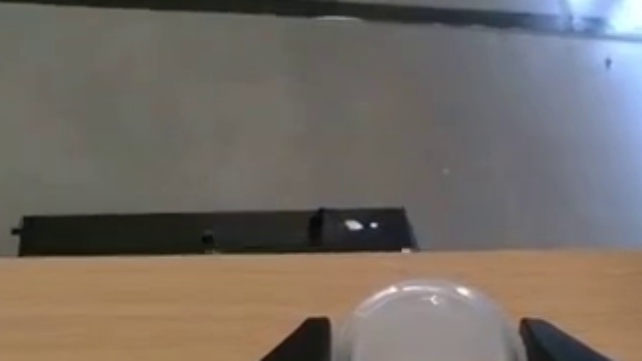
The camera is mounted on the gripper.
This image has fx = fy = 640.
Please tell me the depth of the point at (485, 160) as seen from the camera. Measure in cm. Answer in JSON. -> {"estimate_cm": 152.9}
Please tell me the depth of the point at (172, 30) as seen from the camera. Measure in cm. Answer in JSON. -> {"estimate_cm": 163.6}
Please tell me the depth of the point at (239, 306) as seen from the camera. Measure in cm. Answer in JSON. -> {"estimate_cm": 17.4}
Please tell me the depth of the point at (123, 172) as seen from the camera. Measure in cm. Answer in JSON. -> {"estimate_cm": 135.8}
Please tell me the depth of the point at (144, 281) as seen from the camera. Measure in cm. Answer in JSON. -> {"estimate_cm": 17.5}
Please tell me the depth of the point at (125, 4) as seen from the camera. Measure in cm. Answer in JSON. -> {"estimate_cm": 167.0}
